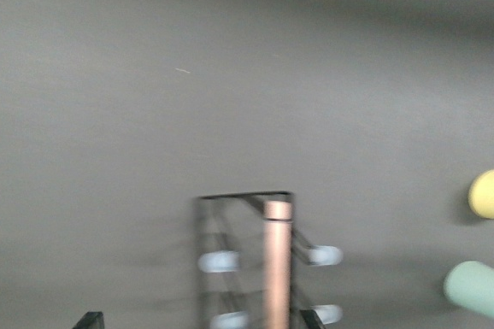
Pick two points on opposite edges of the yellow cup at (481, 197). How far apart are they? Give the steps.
Actual span ≈ 6.3 cm
Edges: (481, 175), (481, 216)
Span in pixels = 216 - 175 = 41 px
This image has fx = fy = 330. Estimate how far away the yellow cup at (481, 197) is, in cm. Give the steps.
Distance from the camera = focal length × actual span / span in pixels = 330 × 6.3 / 41 = 50.7 cm
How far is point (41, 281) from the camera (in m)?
0.452
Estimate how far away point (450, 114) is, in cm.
49.1
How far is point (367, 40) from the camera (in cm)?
46.2
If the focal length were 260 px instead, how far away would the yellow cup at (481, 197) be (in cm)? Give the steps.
Distance from the camera = focal length × actual span / span in pixels = 260 × 6.3 / 41 = 40.0 cm
